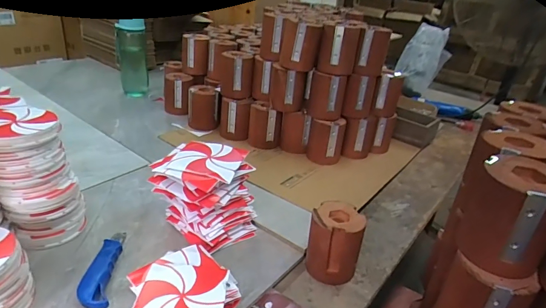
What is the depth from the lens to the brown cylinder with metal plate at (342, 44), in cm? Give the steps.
Edge pixels: (346, 20), (336, 75)
Actual span across the view ≈ 12.6 cm
Apparent span = √((346 - 336)² + (75 - 20)²) = 56 px
Focal length ≈ 370 px
Depth = focal length × actual span / apparent span = 370 × 12.6 / 56 = 83.2 cm
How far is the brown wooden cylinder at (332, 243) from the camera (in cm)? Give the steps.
Edge pixels: (341, 201), (330, 284)
Actual span across the view ≈ 12.9 cm
Apparent span = √((341 - 330)² + (284 - 201)²) = 84 px
Depth = focal length × actual span / apparent span = 370 × 12.9 / 84 = 56.8 cm
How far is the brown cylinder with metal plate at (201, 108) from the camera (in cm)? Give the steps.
Edge pixels: (203, 84), (203, 131)
Actual span across the view ≈ 12.2 cm
Apparent span = 131 - 84 = 47 px
Depth = focal length × actual span / apparent span = 370 × 12.2 / 47 = 96.0 cm
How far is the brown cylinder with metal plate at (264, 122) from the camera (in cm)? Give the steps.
Edge pixels: (264, 102), (264, 149)
Actual span across the view ≈ 11.5 cm
Apparent span = 149 - 102 = 47 px
Depth = focal length × actual span / apparent span = 370 × 11.5 / 47 = 90.5 cm
